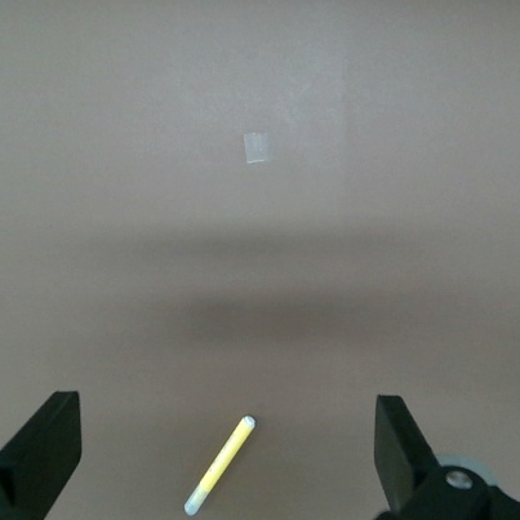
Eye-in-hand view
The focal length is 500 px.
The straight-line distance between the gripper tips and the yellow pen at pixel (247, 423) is 42.1cm.
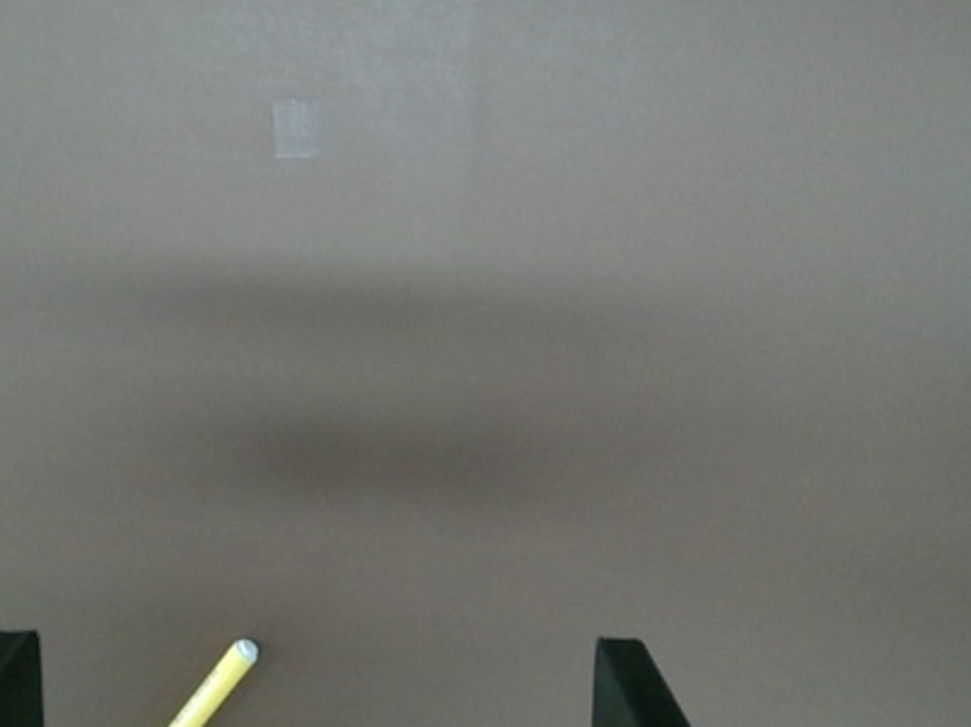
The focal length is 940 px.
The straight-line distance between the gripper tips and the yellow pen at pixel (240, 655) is 41.1cm.
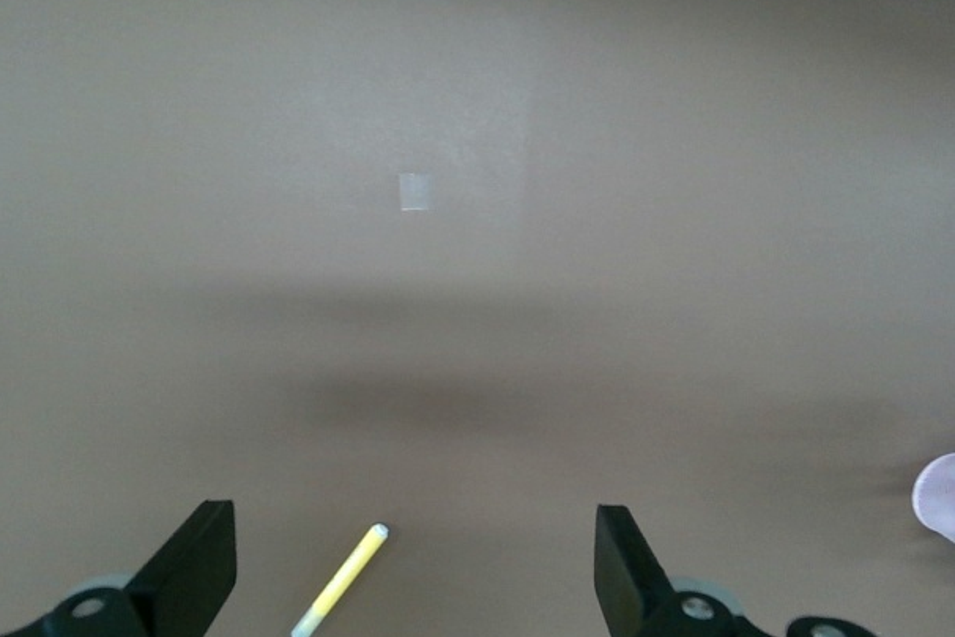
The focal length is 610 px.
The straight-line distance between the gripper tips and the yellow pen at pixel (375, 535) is 41.5cm.
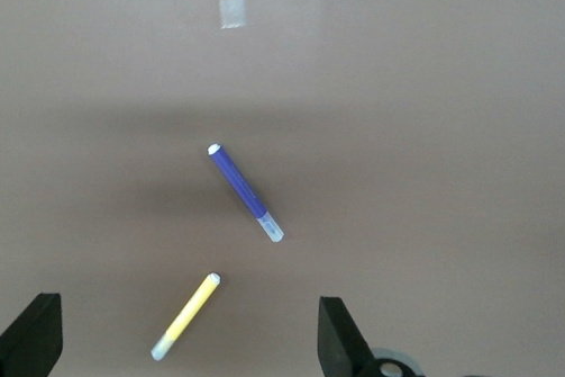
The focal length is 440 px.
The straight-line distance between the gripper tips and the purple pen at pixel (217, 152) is 31.6cm.
